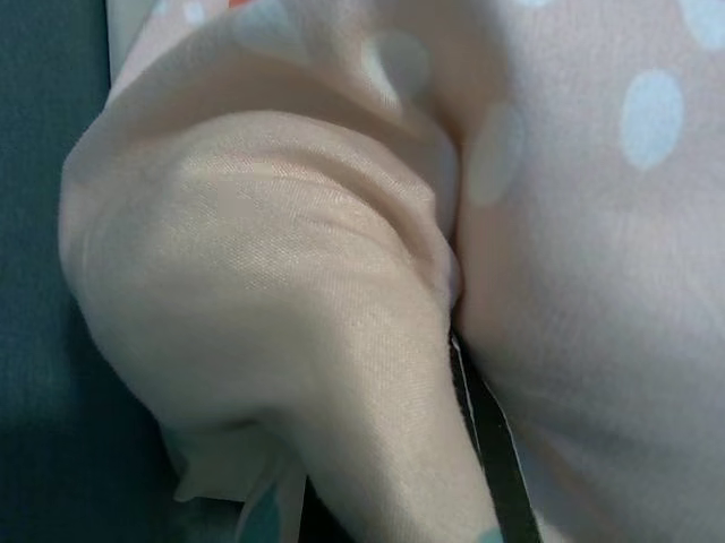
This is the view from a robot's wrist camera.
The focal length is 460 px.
**Compute the depth of the point at (316,190) in camera coordinates.**
6.9 cm

**Between the point at (316,190) and the point at (288,170), what's the distance?**
0.6 cm

**Camera distance of the point at (279,149)?**
7.1 cm

**Estimate, in the real 3D scene, the distance from the point at (308,110) to the point at (377,110).**
1.1 cm

